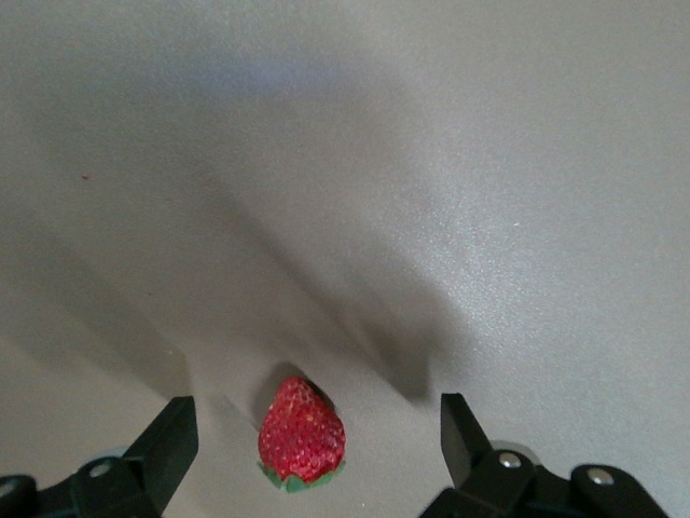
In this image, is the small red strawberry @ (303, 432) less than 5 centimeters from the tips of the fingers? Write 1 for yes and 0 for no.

1

